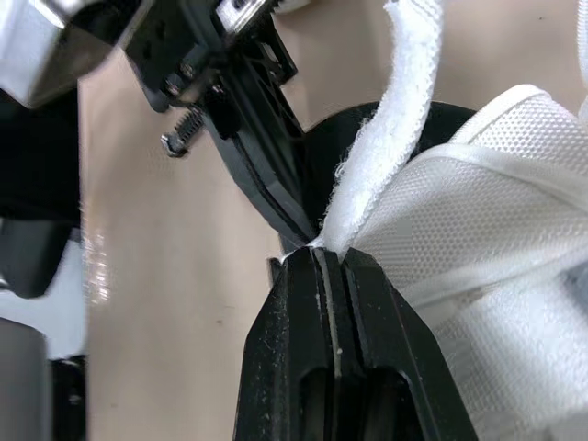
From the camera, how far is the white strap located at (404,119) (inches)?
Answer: 3.0 inches
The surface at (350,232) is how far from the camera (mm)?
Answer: 86 millimeters
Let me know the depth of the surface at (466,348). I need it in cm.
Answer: 8.6 centimeters
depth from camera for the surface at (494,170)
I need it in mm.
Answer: 100 millimeters
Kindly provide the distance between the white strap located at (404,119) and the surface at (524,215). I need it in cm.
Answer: 4.6 centimeters
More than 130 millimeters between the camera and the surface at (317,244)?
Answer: no
